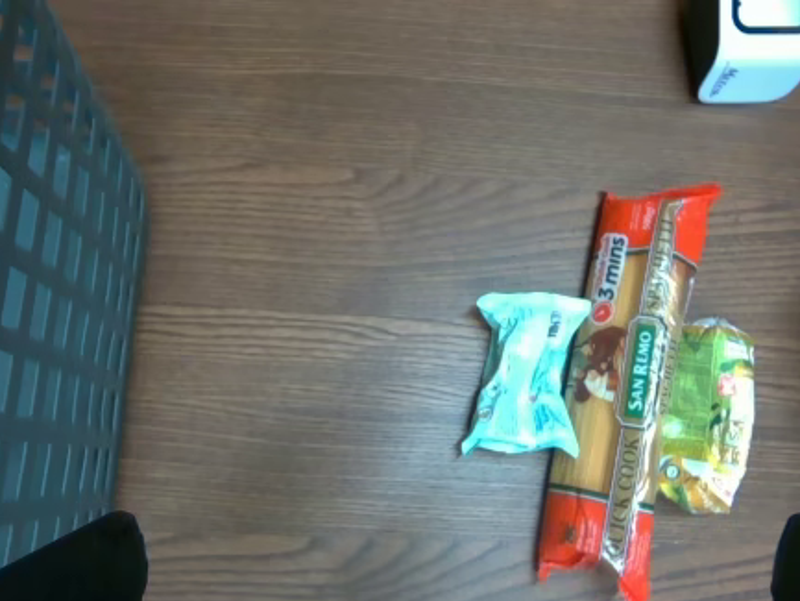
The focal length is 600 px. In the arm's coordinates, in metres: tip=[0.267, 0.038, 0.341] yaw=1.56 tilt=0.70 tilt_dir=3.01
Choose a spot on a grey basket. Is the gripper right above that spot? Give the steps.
Grey basket: pixel (0, 187)
Going straight down, the gripper lands at: (397, 496)
Error right in the picture ≈ -0.178 m
Error up in the picture ≈ 0.129 m
Picture right, in the arm's axes = (cos(yaw), sin(yaw)) = (cos(1.56), sin(1.56)) = (0.011, 1.000)
Picture up, in the arm's axes = (-sin(yaw), cos(yaw)) = (-1.000, 0.011)
Move = error right × picture right + error up × picture up = -0.178 × (0.011, 1.000) + 0.129 × (-1.000, 0.011) = (-0.131, -0.177) m
New position = tip + move = (0.267, 0.038) + (-0.131, -0.177) = (0.136, -0.139) m
Distance to move = √((-0.131)² + (-0.177)²) = 0.220 m
Lined up (within 0.02 m)? 0.220 ≥ 0.02, so no
